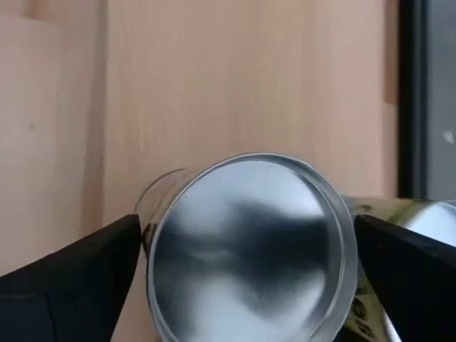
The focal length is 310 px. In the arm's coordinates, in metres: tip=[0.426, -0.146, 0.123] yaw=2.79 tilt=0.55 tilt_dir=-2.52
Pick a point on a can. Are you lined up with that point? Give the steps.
Can: pixel (249, 240)
Where the gripper would land: (253, 225)
Error right in the picture ≈ -0.006 m
Error up in the picture ≈ -0.004 m
Picture right, in the arm's axes = (cos(yaw), sin(yaw)) = (cos(2.79), sin(2.79)) = (-0.939, 0.344)
Picture up, in the arm's axes = (-sin(yaw), cos(yaw)) = (-0.344, -0.939)
Move = error right * picture right + error up * picture up = -0.006 * (-0.939, 0.344) + (-0.004) * (-0.344, -0.939) = (0.007, 0.002) m
Goal = tip + move = (0.426, -0.146) + (0.007, 0.002) = (0.433, -0.144) m
Distance to move = sqrt(0.007^2 + 0.002^2) = 0.007 m
Lined up (within 0.02 m)? 0.007 < 0.02, so yes
